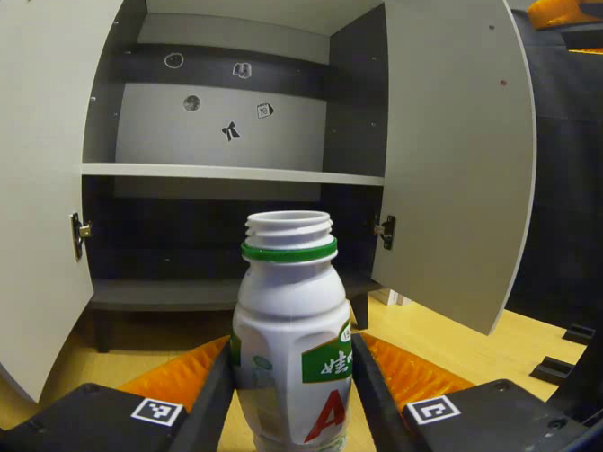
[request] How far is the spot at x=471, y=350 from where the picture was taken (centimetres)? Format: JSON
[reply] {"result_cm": 41.4}
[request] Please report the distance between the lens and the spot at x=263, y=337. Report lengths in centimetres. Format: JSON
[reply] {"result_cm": 9.9}
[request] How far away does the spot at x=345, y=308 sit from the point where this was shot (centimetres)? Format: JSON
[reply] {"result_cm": 11.4}
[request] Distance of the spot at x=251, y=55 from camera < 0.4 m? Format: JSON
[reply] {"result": false}
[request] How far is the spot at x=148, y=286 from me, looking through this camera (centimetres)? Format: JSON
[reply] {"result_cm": 37.7}
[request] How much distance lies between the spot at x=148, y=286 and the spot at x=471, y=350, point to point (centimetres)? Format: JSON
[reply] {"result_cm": 55.9}
